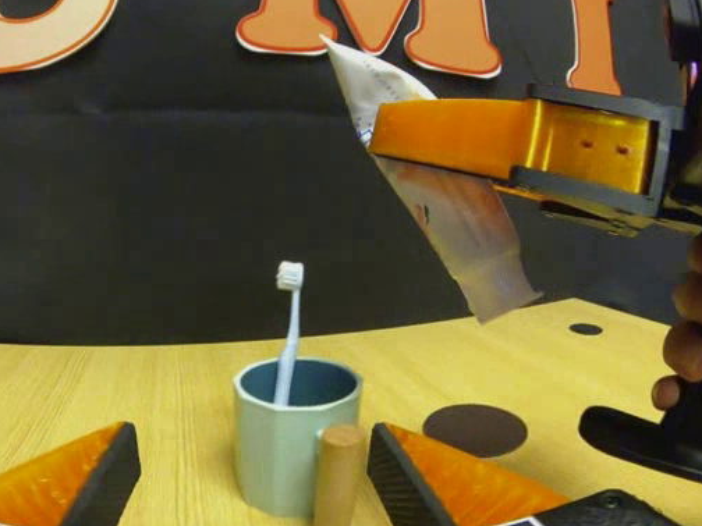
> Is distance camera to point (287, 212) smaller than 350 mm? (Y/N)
N
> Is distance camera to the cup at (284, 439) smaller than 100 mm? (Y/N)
N
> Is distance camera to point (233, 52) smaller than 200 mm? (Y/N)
N
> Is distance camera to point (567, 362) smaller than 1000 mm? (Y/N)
Y
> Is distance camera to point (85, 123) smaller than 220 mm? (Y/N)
N
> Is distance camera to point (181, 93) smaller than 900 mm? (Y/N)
Y
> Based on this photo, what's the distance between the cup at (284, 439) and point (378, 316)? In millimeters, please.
402
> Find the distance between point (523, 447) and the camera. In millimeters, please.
351
